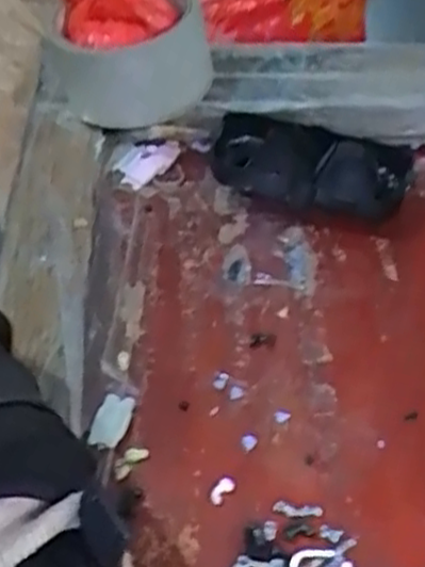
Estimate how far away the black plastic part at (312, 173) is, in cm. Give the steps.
Edges: (212, 147), (406, 190)
True size ~ 11.2 cm
Size in pixels = sqrt((406 - 212)**2 + (190 - 147)**2) = 199 px
Focal length ~ 790 px
Depth = focal length * true size / size in pixels = 790 * 11.2 / 199 = 44.5 cm
